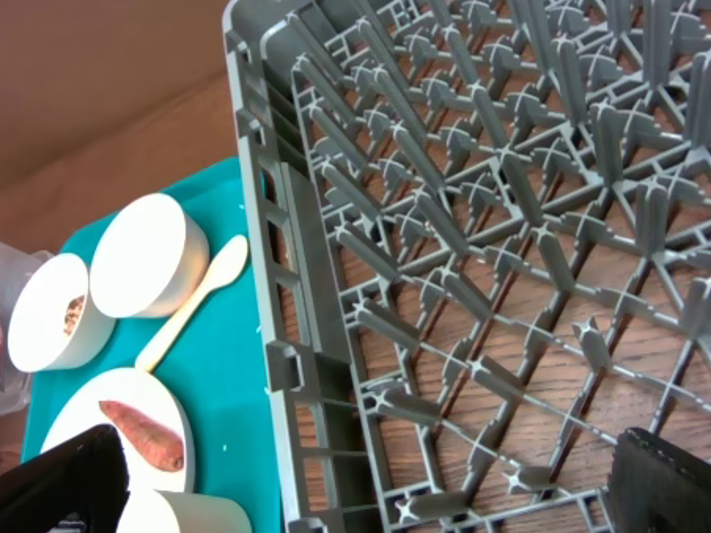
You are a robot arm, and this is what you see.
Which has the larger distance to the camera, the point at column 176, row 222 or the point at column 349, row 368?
point at column 176, row 222
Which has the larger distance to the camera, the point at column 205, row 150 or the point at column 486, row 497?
point at column 205, row 150
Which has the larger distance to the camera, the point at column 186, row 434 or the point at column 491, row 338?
point at column 186, row 434
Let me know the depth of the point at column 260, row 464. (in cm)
38.5
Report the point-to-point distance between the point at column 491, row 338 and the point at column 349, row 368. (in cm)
9.9
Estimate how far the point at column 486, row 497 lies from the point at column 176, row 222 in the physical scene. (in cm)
33.3
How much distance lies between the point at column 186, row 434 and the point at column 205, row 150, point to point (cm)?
30.0
